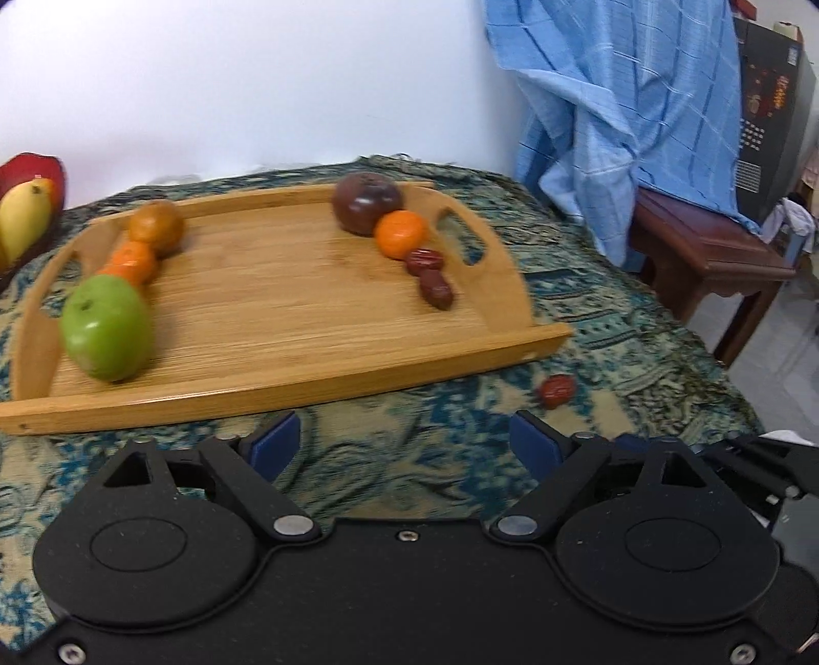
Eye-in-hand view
To help someone find the green apple @ 106,331, should I tell them to look left of the tangerine @ 402,229 in the image?
A: yes
B: no
Answer: A: yes
With equal real widths, which would appear narrower in the image: the tangerine @ 402,229 or the green apple @ 106,331?
A: the tangerine
B: the green apple
Answer: A: the tangerine
If the frame stays fixed, which way must the picture move to put the wooden tray @ 274,308 in the centre, left or right?
A: left
B: right
Answer: B: right
Suppose the planner mirrors the frame horizontally. Which side, left or right, holds the green apple @ 106,331?
A: left
B: right
Answer: B: right
Which border of the frame, left or right, lies nearest the cloth @ 629,88?
A: left
B: right
Answer: B: right
